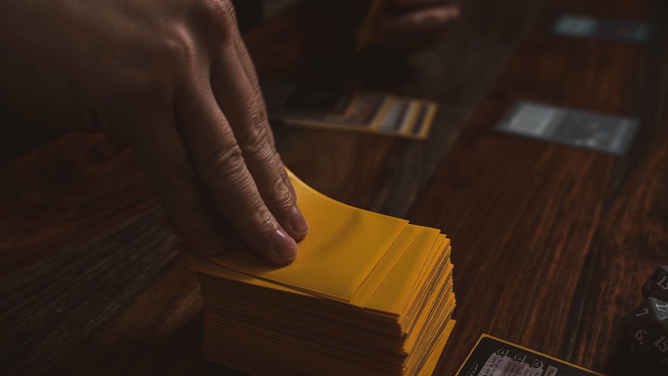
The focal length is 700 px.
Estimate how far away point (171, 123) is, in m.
0.241
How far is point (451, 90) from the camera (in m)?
0.513
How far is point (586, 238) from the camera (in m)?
0.332
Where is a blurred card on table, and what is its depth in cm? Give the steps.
Pixel: (569, 127)
Edge pixels: (503, 118), (632, 136)
Size in the image = √((632 - 503)² + (136 - 118)²) = 130 px
True size ≈ 8.3 cm
Distance from the camera = focal length × true size / size in the image = 700 × 8.3 / 130 = 44.7 cm
